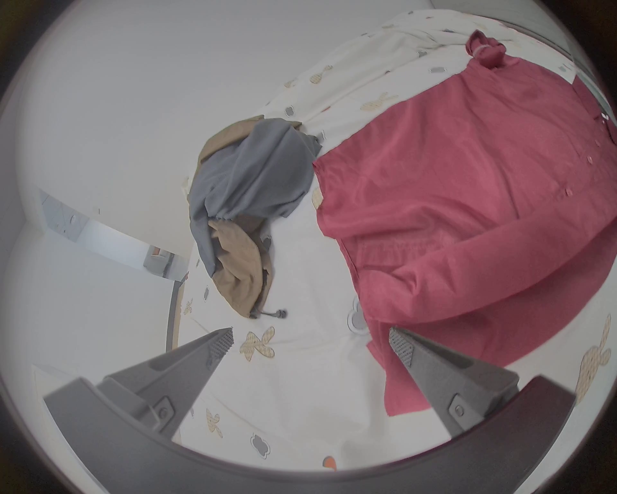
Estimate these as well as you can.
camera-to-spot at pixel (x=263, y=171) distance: 240 millimetres
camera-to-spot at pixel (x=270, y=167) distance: 243 millimetres
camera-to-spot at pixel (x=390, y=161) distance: 185 millimetres
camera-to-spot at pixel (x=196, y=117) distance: 659 millimetres
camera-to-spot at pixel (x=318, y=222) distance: 165 millimetres
